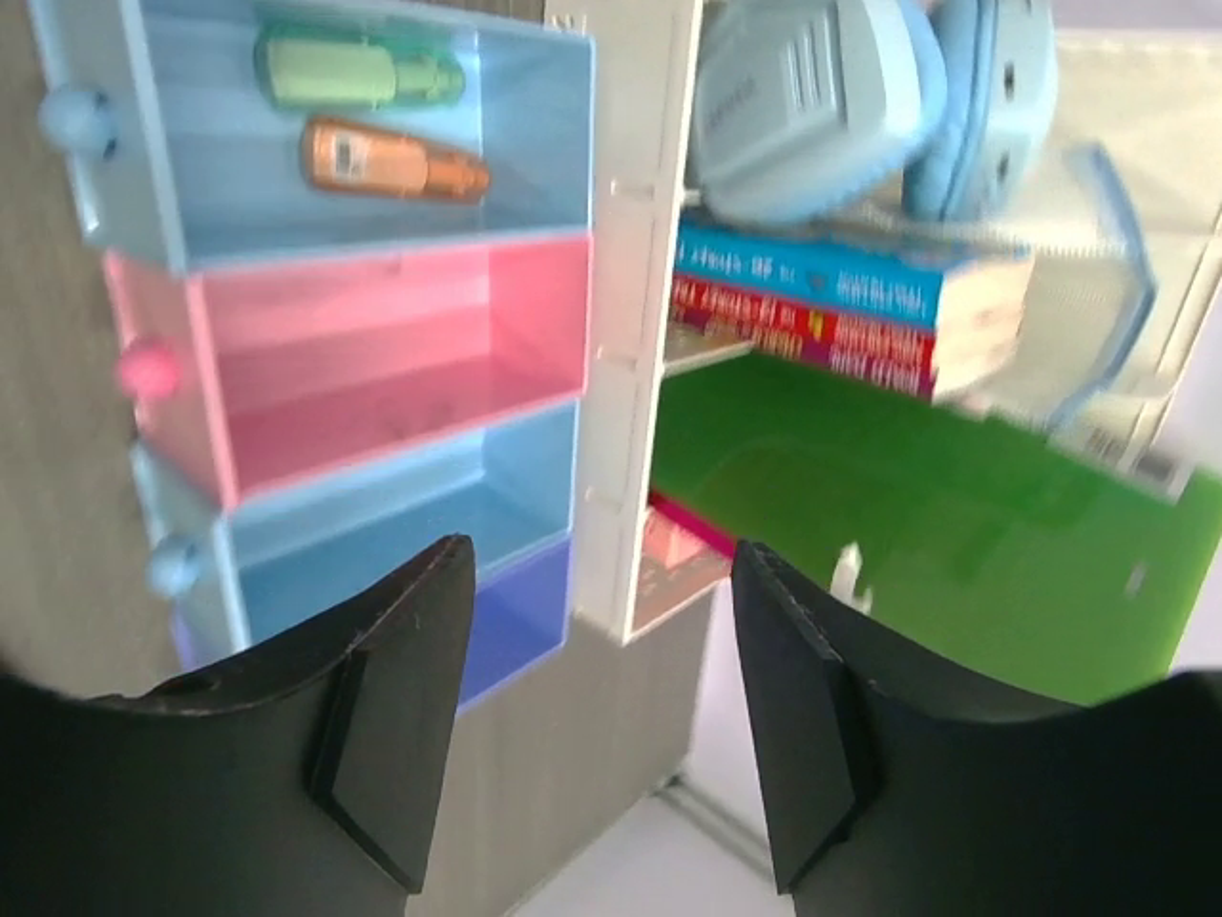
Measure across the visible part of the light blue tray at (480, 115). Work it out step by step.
Physical span ≈ 17.9 cm
Edge pixels: (56, 137), (590, 137)
Span in pixels = 590 − 56 = 534 px
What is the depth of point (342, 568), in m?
0.328
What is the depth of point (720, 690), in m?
0.753
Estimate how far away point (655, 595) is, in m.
0.456
